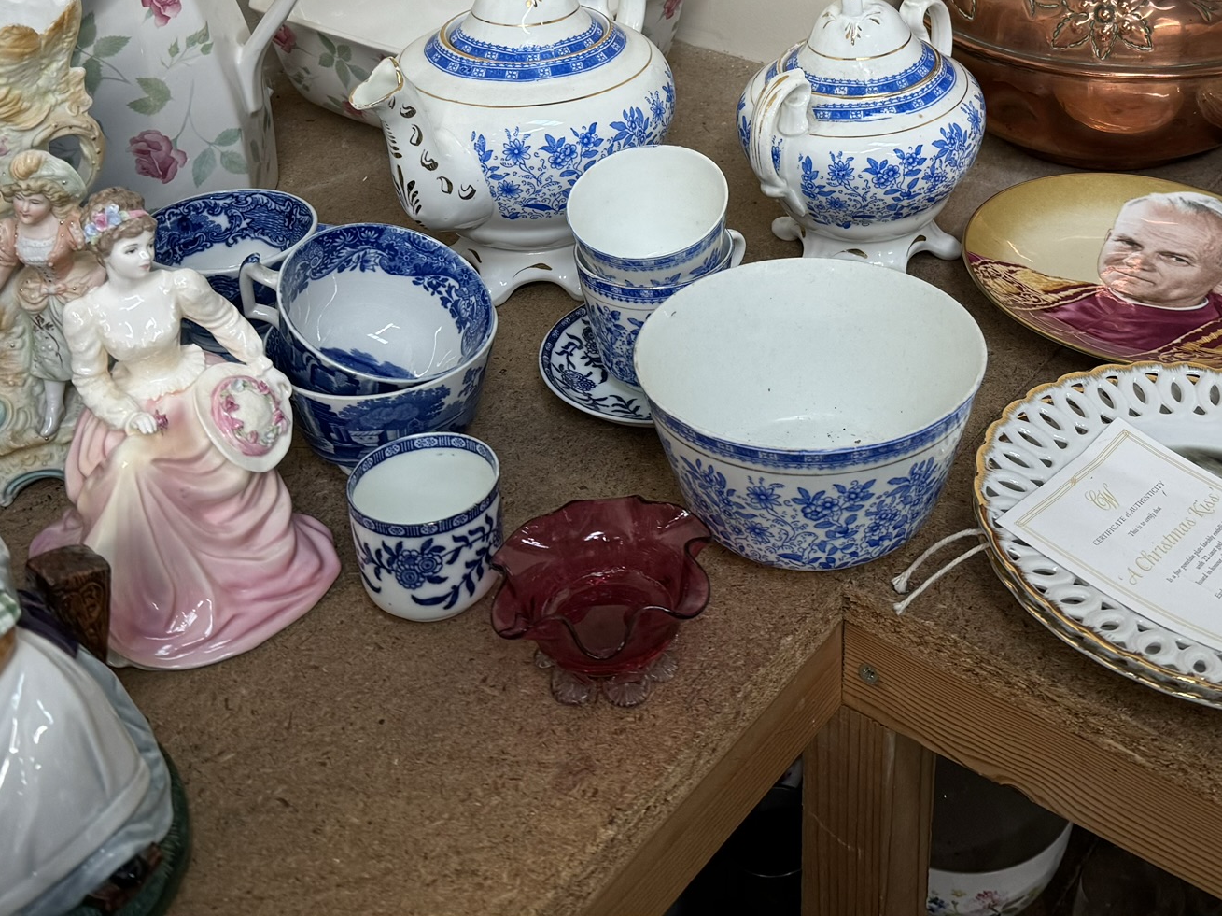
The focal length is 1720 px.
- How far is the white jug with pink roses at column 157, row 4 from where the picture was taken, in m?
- About 0.792 meters
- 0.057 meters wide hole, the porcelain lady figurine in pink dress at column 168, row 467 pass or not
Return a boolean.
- False
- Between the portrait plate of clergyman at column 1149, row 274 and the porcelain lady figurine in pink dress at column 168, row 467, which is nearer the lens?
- The porcelain lady figurine in pink dress
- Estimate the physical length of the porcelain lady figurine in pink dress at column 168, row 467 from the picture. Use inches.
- About 6.8 inches
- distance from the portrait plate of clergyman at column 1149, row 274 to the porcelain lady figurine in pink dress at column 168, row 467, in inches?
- About 18.2 inches
